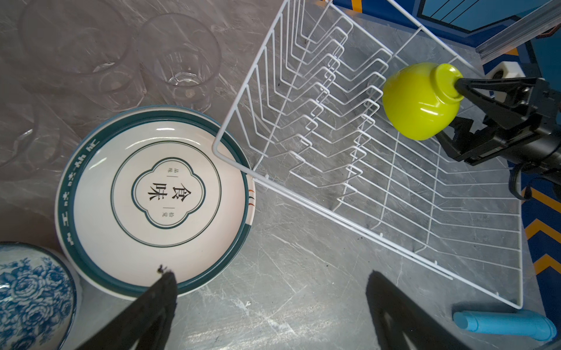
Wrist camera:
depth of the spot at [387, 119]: 0.41 metres.
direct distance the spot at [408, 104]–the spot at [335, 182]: 0.15 metres.
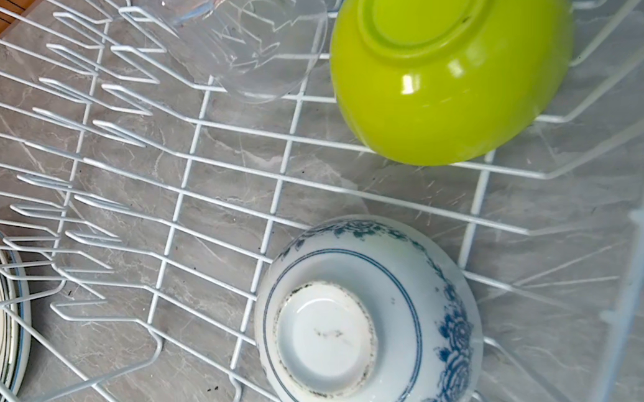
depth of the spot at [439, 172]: 0.27 metres.
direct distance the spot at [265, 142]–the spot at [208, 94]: 0.07 metres.
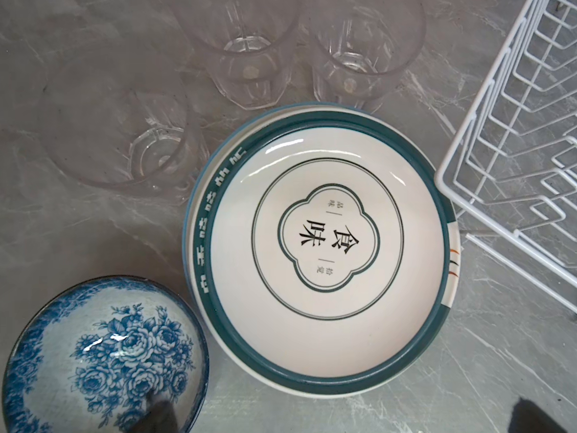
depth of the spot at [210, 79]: 0.33 metres.
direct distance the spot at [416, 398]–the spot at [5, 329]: 0.32 metres.
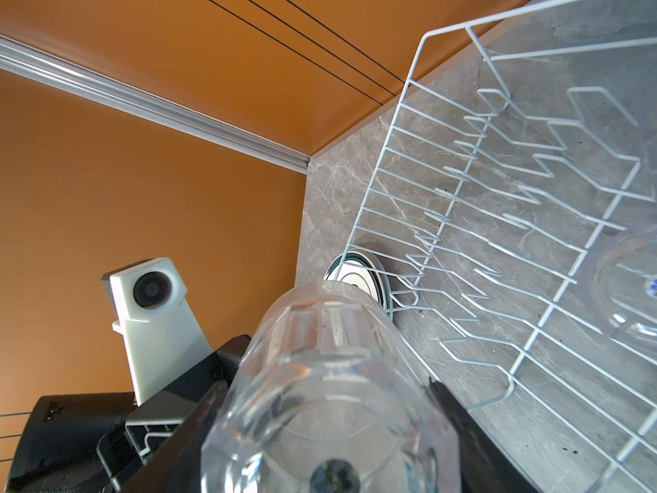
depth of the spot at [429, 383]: 0.09 metres.
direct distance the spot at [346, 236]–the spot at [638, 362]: 0.44 metres.
